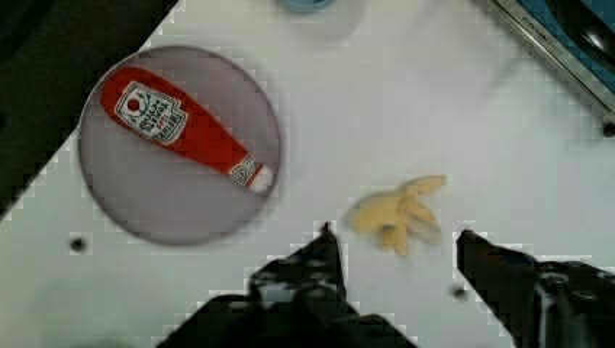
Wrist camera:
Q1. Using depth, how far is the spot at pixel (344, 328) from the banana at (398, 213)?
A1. The real-world distance between the spot at pixel (344, 328) and the banana at (398, 213) is approximately 0.483 metres.

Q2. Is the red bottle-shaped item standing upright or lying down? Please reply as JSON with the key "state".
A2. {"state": "lying down"}

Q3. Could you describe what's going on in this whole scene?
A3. A white surface is seen from above, with a round greyish plate on the left holding a red item and a small yellow object that looks like a peeled banana to the right of the plate. Dark, blurry gripper parts reach in from the bottom edge. Part of a blue item with a metallic edge shows in the upper right corner.

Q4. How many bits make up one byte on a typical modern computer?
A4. Eight bits

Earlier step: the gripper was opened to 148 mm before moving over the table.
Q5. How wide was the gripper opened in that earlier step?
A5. The gripper was opened to 148 mm.

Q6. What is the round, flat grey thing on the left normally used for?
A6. Serving or holding food

